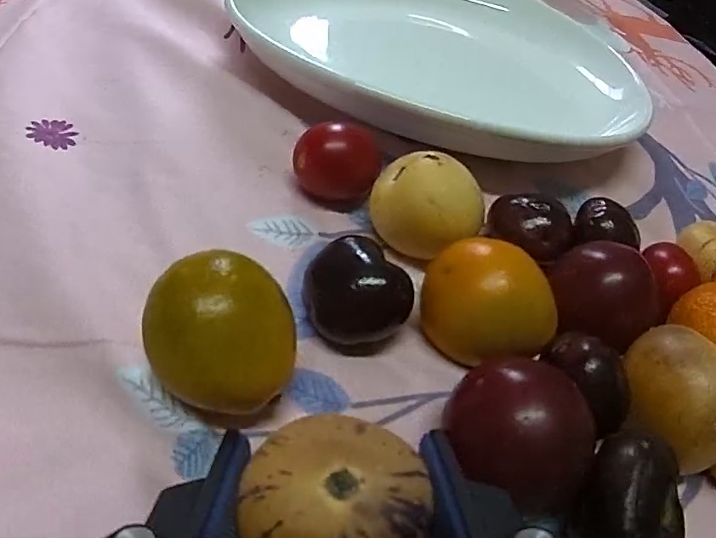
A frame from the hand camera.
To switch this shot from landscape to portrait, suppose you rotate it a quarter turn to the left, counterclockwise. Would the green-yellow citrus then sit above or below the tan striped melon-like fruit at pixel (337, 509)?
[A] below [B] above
[A] below
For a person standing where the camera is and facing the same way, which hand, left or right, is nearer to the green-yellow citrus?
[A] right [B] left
[B] left
